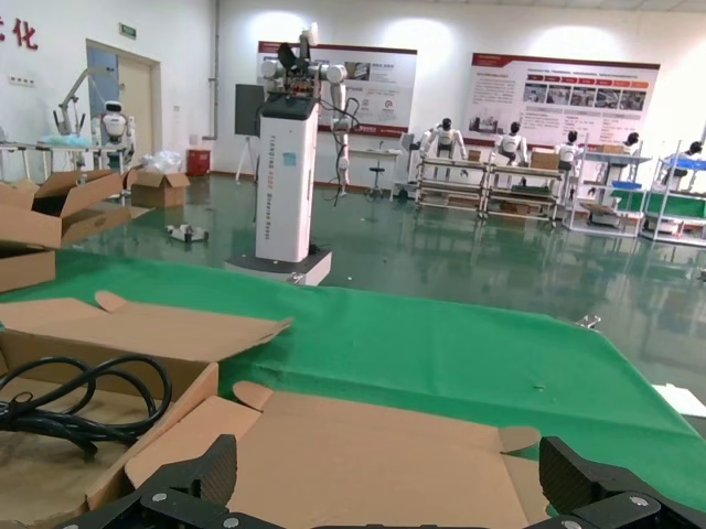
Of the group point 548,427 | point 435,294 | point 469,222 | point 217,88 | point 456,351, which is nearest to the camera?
point 548,427

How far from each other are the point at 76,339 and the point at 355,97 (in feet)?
22.11

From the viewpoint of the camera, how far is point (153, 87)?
6.03m

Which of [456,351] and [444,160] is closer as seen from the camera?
[456,351]

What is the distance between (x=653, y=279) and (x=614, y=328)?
164.7 cm

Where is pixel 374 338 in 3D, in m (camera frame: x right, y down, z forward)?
(0.028, 0.105, 0.632)

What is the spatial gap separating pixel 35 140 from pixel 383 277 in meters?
4.11

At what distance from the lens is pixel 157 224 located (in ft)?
14.45

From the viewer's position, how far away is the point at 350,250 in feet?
13.57

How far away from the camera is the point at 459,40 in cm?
620.9

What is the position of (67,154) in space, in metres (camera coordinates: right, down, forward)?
(-2.999, -1.173, 4.459)

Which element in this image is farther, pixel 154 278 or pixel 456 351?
pixel 154 278

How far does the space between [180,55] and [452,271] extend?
5.25m

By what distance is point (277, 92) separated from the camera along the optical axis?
258.7 cm

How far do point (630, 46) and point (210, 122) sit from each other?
248.71 inches

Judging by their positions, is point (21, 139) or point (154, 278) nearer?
point (154, 278)

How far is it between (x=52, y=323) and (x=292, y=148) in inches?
82.54

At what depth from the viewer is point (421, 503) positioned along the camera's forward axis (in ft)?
1.11

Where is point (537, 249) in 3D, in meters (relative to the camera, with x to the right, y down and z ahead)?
(2.015, -0.194, 4.764)

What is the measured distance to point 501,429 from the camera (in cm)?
44.7

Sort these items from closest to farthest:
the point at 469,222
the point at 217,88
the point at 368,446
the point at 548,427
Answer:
1. the point at 368,446
2. the point at 548,427
3. the point at 469,222
4. the point at 217,88

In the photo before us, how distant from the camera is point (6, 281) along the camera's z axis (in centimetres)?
65.4

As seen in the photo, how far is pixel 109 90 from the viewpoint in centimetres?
535.6
